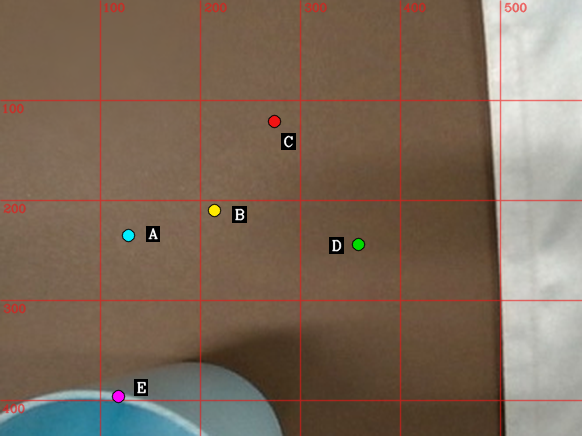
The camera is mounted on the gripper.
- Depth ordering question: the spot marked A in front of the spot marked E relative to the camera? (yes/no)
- No.
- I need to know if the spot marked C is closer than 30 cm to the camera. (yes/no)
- Yes.
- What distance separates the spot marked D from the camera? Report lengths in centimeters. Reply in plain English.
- About 21.6 cm from the camera.
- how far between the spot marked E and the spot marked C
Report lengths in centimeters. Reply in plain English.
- Approximately 10.4 cm.
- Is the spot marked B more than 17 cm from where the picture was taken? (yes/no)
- Yes.
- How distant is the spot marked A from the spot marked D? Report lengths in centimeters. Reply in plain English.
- It comes to 7.4 cm.
